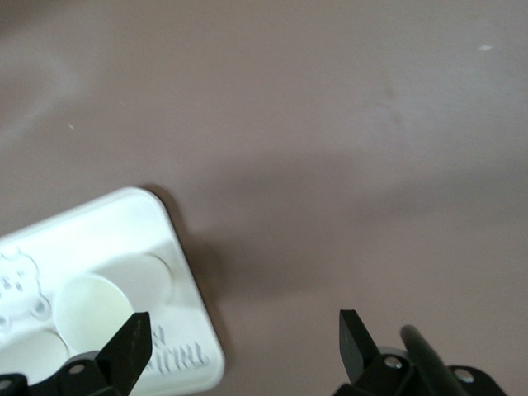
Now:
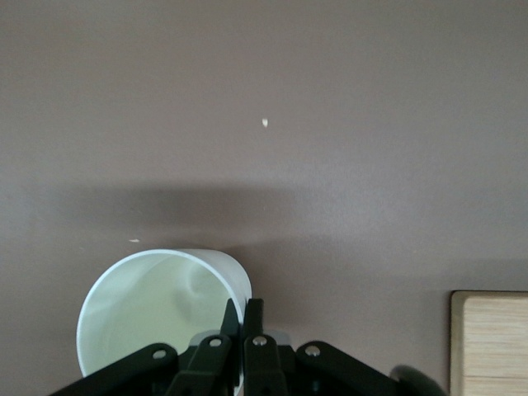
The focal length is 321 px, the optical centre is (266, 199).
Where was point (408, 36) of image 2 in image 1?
out of view
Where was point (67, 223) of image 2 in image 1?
[418, 57]
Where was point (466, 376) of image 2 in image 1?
out of view
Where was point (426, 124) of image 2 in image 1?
out of view
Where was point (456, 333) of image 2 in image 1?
out of view
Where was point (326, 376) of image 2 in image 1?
on the gripper
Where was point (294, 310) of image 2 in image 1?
out of view
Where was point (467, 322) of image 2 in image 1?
out of view
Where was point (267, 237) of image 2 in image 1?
out of view
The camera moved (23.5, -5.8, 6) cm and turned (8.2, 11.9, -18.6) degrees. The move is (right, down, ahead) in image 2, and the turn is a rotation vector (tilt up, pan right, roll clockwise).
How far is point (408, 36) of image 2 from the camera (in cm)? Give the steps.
Same point in image 1: out of view, so can't triangulate
Estimated depth ≈ 23.1 cm
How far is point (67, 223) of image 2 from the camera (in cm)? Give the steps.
Same point in image 1: (418, 57)
Lens distortion: small
Without the rotation = (418, 57) rotated by (-8.2, -11.9, 18.6) degrees = (365, 156)
Shift in x = 365 - 67 = 298 px
Pixels from centre = 365 - 266 = 99 px
Depth = (focal length × move right - pixels from centre × move ahead) / shift = (321 × 23.5 - 99 × 6) / 298 = (7543.5 - 594) / 298 = 6949.5 / 298 = 23.3 cm
